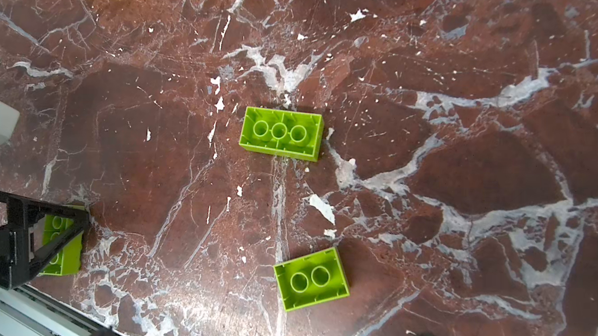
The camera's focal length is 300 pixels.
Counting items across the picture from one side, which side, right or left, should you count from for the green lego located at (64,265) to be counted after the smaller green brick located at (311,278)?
Right.

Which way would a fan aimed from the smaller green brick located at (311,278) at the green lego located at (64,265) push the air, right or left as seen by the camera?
Left.

